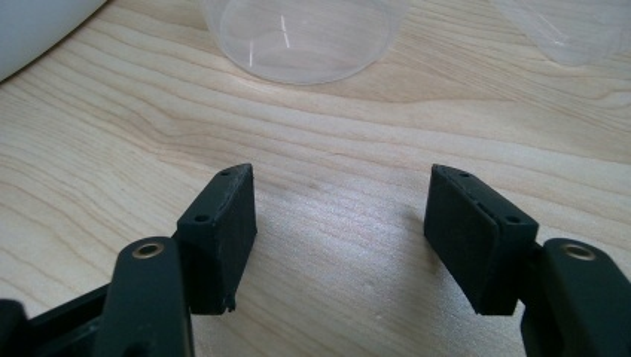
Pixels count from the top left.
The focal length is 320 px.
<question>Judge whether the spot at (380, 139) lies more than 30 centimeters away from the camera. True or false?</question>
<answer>false</answer>
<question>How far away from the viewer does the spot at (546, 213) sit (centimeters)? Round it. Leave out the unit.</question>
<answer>11</answer>
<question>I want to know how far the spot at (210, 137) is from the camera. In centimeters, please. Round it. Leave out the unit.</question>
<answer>13</answer>
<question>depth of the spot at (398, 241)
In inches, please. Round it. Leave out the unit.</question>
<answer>4</answer>
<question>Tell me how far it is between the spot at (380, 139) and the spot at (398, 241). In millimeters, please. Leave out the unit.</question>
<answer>41</answer>
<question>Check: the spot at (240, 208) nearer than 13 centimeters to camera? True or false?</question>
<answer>true</answer>
